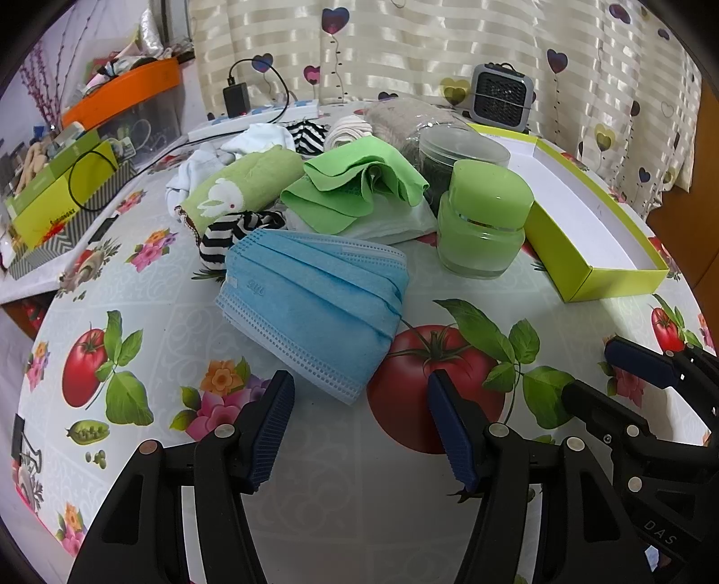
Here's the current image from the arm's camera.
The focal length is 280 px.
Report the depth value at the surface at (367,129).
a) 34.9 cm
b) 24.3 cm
b) 24.3 cm
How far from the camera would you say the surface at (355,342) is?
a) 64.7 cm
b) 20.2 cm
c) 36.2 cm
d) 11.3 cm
d) 11.3 cm
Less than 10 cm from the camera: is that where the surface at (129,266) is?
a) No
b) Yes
a) No
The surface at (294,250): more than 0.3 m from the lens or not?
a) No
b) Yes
a) No
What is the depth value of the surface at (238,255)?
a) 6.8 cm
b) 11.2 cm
b) 11.2 cm
